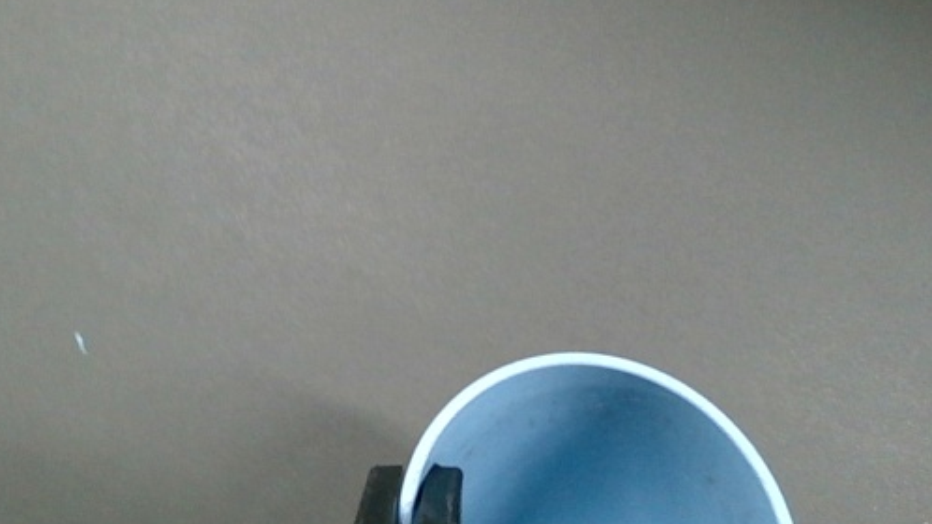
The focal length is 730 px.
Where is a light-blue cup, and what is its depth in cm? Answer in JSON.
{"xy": [592, 457], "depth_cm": 19.4}
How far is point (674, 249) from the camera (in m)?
0.297
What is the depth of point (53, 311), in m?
0.295
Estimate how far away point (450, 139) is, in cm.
31.0
